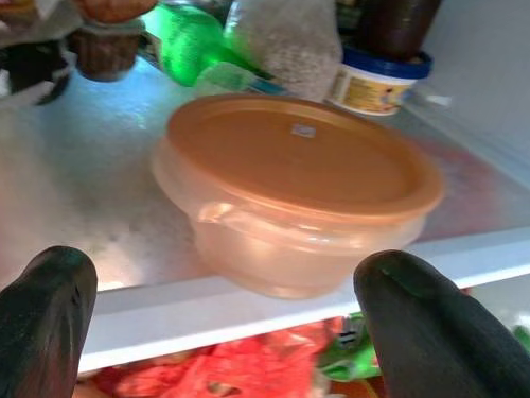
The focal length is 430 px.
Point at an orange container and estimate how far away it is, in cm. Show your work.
Location: (299, 189)
Edges: (161, 139), (403, 247)
Apparent span = √((403 - 161)² + (247 - 139)²) = 265 px
Actual span ≈ 12.0 cm
Depth = focal length · actual span / apparent span = 430 · 12.0 / 265 = 19.5 cm
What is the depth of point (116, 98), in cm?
36.3
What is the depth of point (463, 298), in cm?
7.5
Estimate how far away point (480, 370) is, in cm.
6.3
